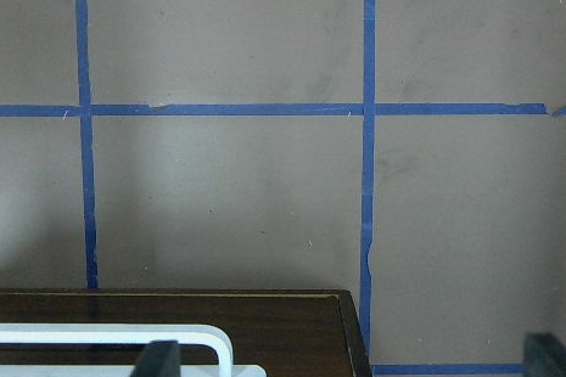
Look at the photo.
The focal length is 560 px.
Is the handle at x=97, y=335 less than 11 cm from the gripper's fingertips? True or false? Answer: false
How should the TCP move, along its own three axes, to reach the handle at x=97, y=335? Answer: 14.2 cm left, then 7.9 cm down, then 18.5 cm forward
